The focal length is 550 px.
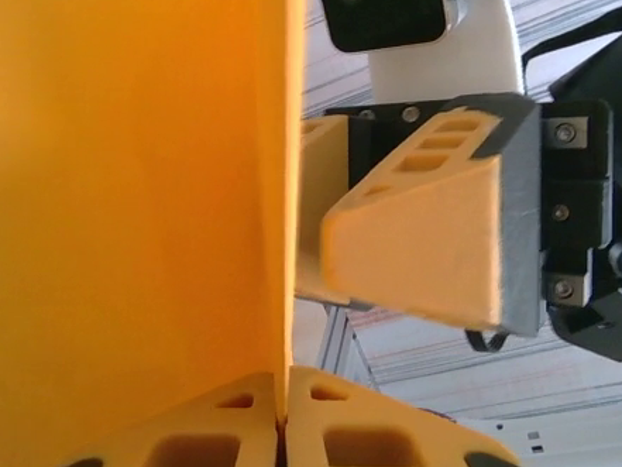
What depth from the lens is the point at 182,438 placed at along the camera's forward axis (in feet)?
0.238

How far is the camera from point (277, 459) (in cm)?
7.0

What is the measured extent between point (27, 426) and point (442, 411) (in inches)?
31.17

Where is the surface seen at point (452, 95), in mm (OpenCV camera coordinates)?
(45, -44, 174)

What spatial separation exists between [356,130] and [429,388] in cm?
73.4

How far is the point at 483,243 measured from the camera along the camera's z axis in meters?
0.108

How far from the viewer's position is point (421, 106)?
169 millimetres

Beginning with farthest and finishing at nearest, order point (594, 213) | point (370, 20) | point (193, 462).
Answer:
1. point (370, 20)
2. point (594, 213)
3. point (193, 462)

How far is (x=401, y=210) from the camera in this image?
4.15 inches

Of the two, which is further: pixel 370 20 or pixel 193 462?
pixel 370 20

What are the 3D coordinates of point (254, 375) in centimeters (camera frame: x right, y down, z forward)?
(-0.9, 2.2, 8.9)

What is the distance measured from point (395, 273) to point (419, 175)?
0.066 ft

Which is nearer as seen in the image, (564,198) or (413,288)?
(413,288)

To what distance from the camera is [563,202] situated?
156 millimetres

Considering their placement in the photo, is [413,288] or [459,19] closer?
[413,288]

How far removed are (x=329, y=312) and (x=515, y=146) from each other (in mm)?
639

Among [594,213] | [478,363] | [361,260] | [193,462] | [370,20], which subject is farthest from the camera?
[478,363]

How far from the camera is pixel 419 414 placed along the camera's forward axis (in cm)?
7.6

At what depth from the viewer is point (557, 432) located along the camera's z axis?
17.86 inches

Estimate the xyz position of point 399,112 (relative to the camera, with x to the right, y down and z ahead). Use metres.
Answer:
(0.028, -0.038, 0.174)

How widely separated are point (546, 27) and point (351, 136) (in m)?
0.534

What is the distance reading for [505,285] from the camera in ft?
0.374

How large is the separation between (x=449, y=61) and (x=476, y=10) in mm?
17
